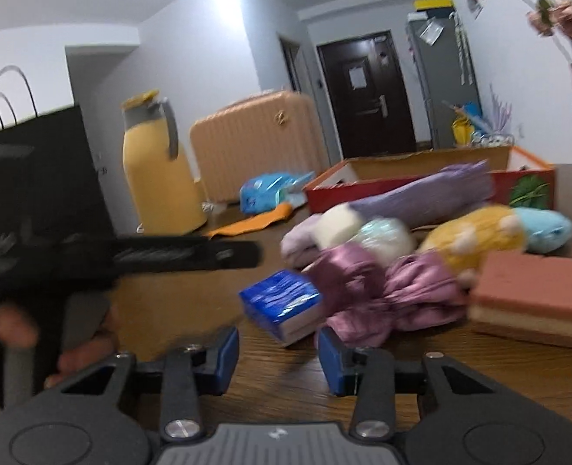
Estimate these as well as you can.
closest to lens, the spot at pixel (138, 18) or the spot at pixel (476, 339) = spot at pixel (476, 339)
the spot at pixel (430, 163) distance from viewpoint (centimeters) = 54.1
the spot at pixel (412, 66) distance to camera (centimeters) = 407.1
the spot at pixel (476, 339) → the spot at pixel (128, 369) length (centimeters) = 20.8
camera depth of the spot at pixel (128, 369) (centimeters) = 7.5
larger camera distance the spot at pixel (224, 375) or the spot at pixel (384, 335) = spot at pixel (384, 335)
